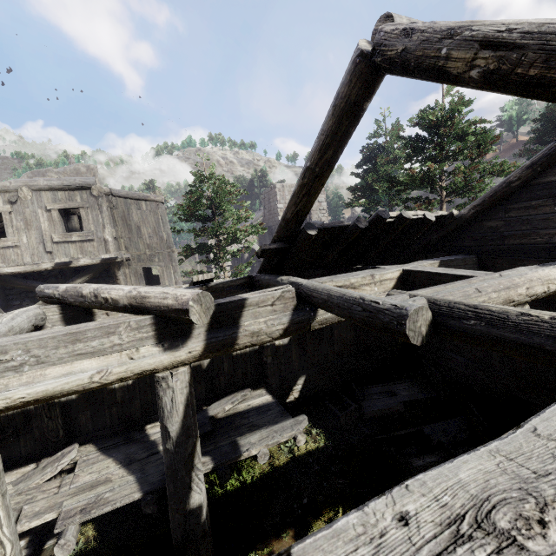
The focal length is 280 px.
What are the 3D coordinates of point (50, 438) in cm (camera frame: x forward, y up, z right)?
(563, -325, -460)

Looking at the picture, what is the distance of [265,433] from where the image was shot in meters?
5.70

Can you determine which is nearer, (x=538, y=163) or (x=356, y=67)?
(x=356, y=67)

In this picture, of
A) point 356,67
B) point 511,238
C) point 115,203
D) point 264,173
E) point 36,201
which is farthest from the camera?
point 264,173

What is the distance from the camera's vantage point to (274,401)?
6.82 meters

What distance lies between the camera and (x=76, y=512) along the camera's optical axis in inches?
170

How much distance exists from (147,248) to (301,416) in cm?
1119

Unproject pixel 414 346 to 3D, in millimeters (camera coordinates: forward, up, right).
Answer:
(9000, -2208, 4430)

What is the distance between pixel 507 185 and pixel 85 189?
43.7 ft

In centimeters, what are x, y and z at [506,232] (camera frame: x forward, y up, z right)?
(616, 101, 508)

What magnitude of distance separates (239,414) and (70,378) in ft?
12.8

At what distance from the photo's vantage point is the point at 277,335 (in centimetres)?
465

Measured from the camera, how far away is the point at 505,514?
2.37ft

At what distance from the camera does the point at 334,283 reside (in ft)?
16.5

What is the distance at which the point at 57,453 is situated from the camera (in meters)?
5.43

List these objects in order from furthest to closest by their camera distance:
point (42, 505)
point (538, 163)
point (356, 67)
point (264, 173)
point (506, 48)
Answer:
point (264, 173)
point (538, 163)
point (42, 505)
point (356, 67)
point (506, 48)

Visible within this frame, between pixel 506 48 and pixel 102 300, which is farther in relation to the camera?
pixel 102 300

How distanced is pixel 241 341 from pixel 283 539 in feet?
12.2

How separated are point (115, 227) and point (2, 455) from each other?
30.8 feet

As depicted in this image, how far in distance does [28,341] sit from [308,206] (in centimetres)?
440

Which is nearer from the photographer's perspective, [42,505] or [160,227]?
[42,505]

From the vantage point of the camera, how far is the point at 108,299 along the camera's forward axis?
4.45 metres

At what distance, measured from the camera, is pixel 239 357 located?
7.20 m
